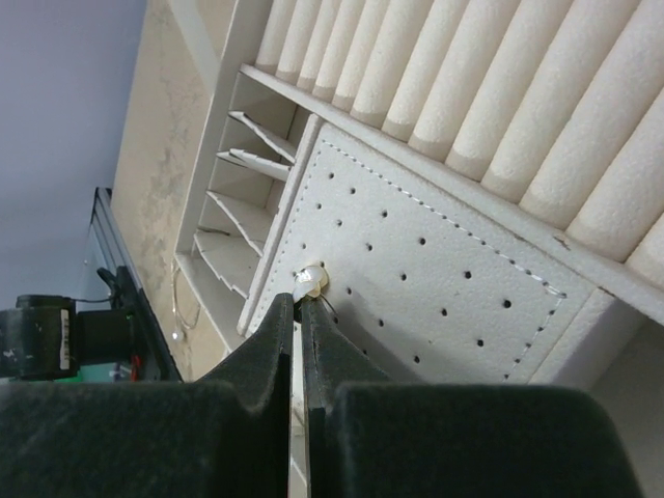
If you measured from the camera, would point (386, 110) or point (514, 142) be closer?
Point (514, 142) is nearer the lens.
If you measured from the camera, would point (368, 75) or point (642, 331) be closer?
Point (642, 331) is nearer the lens.
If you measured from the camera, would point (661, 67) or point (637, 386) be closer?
Point (661, 67) is nearer the lens.
